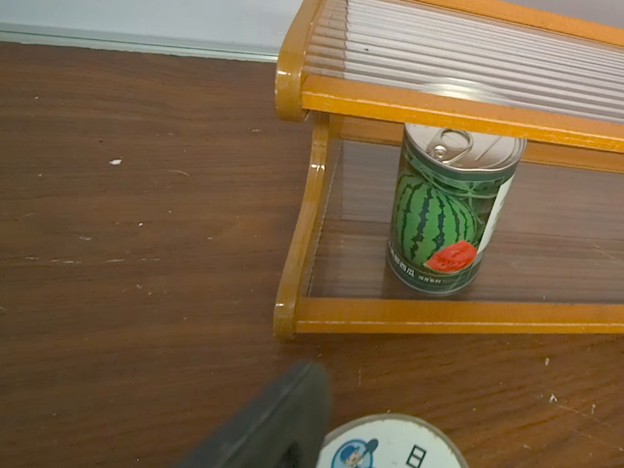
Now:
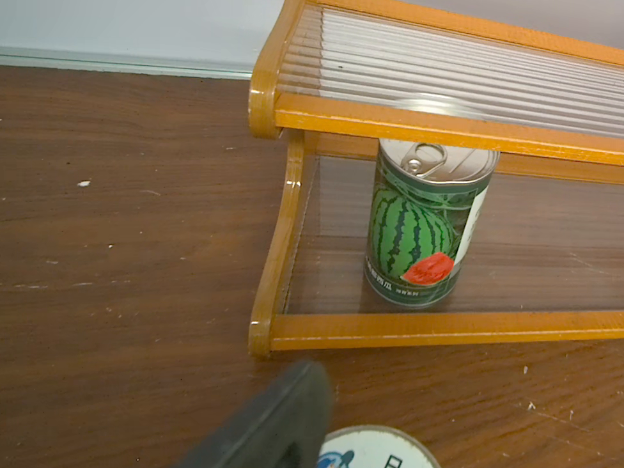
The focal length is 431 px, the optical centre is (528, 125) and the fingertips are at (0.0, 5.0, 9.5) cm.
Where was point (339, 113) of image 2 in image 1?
[366, 96]
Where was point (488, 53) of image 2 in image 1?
[515, 38]
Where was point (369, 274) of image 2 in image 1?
[391, 260]
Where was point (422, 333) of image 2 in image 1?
[444, 321]
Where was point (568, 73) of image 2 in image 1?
[595, 60]
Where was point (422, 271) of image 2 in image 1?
[446, 258]
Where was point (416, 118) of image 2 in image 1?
[443, 103]
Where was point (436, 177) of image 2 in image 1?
[462, 164]
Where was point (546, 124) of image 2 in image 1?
[574, 113]
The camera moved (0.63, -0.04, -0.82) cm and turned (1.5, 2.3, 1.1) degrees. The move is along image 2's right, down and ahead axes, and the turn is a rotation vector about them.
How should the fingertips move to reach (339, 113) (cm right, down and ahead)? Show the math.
In image 1: (366, 96)
Lens distortion: small
Corrected for the turn = (366, 96) rotated by (-1.5, -2.3, -1.1) degrees = (346, 110)
Shift in x = 346 - 339 = 7 px, too small to triangulate
Estimated depth: about 22.0 cm
Right of the camera = (x - centre x) * depth / focal length = (339 - 528) * 22.0 / 431 = -9.6 cm
Down from the camera = (y - centre y) * depth / focal length = (113 - 125) * 22.0 / 431 = -0.6 cm
From the fingertips = (right, down, depth) - fingertips = (-9.6, -0.6, 22.0) - (0.0, 5.0, 9.5) = (-9.6, -5.6, 12.5) cm
Would the fingertips close on that exact spot? no
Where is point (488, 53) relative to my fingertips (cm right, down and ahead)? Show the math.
In image 1: (515, 38)
Lens distortion: small
Corrected for the turn = (515, 38) rotated by (-1.5, -2.3, -1.1) degrees = (496, 50)
Shift in x = 496 - 488 = 8 px, too small to triangulate
Estimated depth: about 32.1 cm
Right of the camera: about -3.0 cm
Down from the camera: about -5.0 cm
From the fingertips = (right, down, depth) - fingertips = (-3.0, -5.0, 32.1) - (0.0, 5.0, 9.5) = (-3.0, -10.0, 22.6) cm
Would the fingertips close on that exact spot? no
